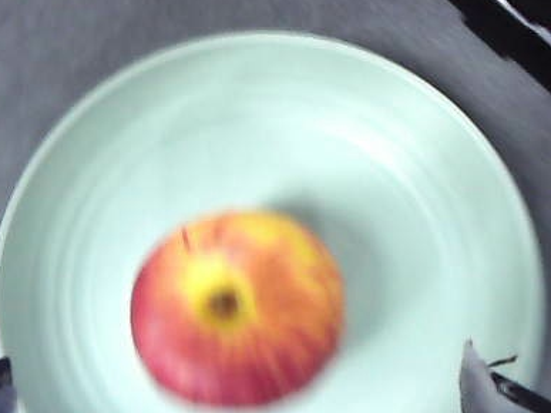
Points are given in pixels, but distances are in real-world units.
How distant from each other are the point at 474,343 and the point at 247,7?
0.160 meters

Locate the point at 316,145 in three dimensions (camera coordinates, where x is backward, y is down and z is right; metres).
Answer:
(-0.252, -0.023, 0.016)

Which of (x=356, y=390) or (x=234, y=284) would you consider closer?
(x=234, y=284)

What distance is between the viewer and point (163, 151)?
0.833ft

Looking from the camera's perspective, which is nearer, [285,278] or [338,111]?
[285,278]

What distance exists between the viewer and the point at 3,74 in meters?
0.272

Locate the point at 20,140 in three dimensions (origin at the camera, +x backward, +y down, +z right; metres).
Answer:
(-0.269, -0.028, -0.107)

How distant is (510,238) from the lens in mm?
235

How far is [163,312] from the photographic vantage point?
0.191 metres

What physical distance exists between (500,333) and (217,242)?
113 mm

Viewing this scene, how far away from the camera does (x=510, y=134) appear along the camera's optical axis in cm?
25.7

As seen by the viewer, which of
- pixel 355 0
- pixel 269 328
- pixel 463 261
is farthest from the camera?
pixel 355 0

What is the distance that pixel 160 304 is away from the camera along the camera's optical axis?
0.192 meters

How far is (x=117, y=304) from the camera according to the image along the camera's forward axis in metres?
0.252

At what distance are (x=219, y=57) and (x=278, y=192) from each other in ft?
0.183

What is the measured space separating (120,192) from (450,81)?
137 millimetres

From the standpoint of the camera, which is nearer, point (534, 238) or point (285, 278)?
point (285, 278)

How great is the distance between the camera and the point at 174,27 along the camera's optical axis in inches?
10.61

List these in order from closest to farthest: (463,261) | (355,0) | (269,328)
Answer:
(269,328) → (463,261) → (355,0)

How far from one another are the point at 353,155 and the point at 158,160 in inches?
3.01

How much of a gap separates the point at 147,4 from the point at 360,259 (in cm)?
13.7

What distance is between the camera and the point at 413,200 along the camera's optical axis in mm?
247

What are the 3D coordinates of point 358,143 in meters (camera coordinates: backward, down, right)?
(-0.249, -0.024, 0.031)
